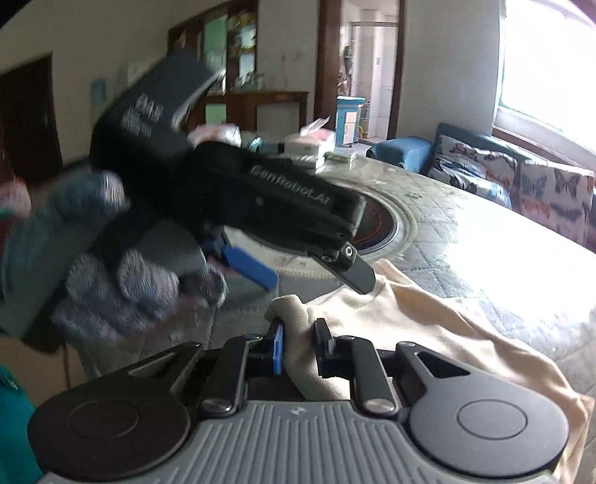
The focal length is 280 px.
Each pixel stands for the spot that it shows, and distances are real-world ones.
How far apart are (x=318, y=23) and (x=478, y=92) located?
61.51 inches

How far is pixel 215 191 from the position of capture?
120mm

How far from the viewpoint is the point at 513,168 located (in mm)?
1362

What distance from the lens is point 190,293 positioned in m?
0.15

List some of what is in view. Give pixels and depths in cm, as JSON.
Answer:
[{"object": "grey knit glove", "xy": [123, 293], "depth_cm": 11.3}, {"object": "cream fabric", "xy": [428, 328], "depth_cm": 19.1}]

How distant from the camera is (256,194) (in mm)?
116

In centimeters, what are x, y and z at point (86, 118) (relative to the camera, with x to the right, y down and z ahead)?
(-321.9, -212.4, 279.4)

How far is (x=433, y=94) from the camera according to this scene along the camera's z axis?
5.438ft

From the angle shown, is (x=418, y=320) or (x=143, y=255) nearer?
(x=143, y=255)

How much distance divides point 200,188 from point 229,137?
0.61 m

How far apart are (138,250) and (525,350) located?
0.29 metres

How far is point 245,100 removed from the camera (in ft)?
7.21

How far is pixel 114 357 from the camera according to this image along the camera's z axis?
178mm

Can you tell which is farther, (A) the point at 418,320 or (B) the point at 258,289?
(B) the point at 258,289

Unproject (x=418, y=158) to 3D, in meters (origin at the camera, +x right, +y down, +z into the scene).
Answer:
(0.719, -0.618, 1.489)

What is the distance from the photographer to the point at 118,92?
9.631 ft

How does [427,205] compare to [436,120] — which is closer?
[427,205]

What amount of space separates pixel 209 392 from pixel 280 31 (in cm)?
317.3
